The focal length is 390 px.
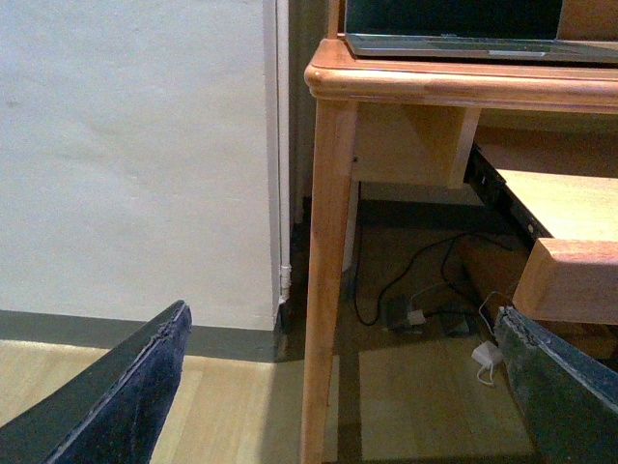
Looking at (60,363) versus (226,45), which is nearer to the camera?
(226,45)

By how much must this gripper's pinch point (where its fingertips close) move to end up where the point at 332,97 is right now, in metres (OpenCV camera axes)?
(0.012, -0.141, 0.225)

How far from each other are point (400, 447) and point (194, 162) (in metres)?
0.711

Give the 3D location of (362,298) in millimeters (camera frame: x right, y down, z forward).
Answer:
(166, 186, 1186)

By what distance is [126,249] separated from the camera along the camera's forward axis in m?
0.812

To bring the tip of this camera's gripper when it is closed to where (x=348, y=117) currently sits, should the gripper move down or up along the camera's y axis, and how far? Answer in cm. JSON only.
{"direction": "up", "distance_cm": 13.0}

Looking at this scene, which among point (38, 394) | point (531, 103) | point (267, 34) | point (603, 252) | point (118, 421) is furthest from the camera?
point (38, 394)

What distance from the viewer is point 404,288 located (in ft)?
4.039

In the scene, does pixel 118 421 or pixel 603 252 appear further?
pixel 603 252

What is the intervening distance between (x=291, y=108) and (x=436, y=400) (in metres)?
0.728

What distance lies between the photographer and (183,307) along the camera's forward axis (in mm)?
96

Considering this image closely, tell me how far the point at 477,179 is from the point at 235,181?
0.477m

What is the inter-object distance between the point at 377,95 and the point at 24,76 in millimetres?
634

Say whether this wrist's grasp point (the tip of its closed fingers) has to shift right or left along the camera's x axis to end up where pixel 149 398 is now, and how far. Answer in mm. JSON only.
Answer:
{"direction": "left", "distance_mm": 42}

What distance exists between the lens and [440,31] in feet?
1.795

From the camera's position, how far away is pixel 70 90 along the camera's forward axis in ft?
2.115

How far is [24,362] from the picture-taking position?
93.1cm

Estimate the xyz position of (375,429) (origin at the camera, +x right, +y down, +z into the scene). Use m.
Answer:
(0.145, 0.418, 0.835)

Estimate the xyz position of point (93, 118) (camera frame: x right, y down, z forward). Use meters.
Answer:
(-0.377, -0.208, 0.669)

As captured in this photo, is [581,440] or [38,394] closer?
[581,440]

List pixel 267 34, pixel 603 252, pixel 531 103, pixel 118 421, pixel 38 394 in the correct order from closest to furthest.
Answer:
pixel 118 421, pixel 603 252, pixel 531 103, pixel 267 34, pixel 38 394

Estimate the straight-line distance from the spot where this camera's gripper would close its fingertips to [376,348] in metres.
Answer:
0.973

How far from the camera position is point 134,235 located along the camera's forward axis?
0.792 meters

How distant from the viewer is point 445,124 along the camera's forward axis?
0.367 metres

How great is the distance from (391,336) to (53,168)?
0.880m

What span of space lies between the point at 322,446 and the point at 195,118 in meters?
0.593

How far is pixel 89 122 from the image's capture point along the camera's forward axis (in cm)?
67.2
